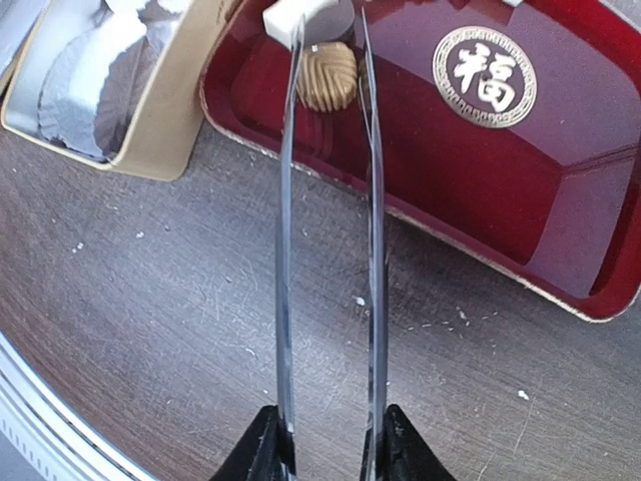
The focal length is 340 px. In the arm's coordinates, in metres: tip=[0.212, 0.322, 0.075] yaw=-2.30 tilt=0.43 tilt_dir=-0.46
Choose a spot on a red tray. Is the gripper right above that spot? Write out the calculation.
Red tray: at (535, 194)
Going straight down, the gripper lands at: (347, 352)
Error right in the picture ≈ 0.093 m
Error up in the picture ≈ 0.073 m
Picture right, in the arm's axes = (cos(yaw), sin(yaw)) = (cos(-2.30), sin(-2.30)) = (-0.666, -0.746)
Picture up, in the arm's axes = (-sin(yaw), cos(yaw)) = (0.746, -0.666)
Move = error right × picture right + error up × picture up = 0.093 × (-0.666, -0.746) + 0.073 × (0.746, -0.666) = (-0.007, -0.118) m
Target = tip + move = (0.212, 0.322) + (-0.007, -0.118) = (0.205, 0.204) m
Length of the move = √((-0.007)² + (-0.118)²) = 0.118 m
Lined up (within 0.02 m)? 0.118 ≥ 0.02, so no
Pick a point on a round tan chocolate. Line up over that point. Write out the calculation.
Round tan chocolate: at (328, 82)
Going straight down, the gripper lands at: (347, 352)
Error right in the picture ≈ -0.004 m
Error up in the picture ≈ 0.123 m
Picture right, in the arm's axes = (cos(yaw), sin(yaw)) = (cos(-2.30), sin(-2.30)) = (-0.666, -0.746)
Picture up, in the arm's axes = (-sin(yaw), cos(yaw)) = (0.746, -0.666)
Move = error right × picture right + error up × picture up = -0.004 × (-0.666, -0.746) + 0.123 × (0.746, -0.666) = (0.094, -0.079) m
Target = tip + move = (0.212, 0.322) + (0.094, -0.079) = (0.306, 0.243) m
Length of the move = √(0.094² + (-0.079)²) = 0.123 m
Already lined up (within 0.02 m)? 0.123 ≥ 0.02, so no
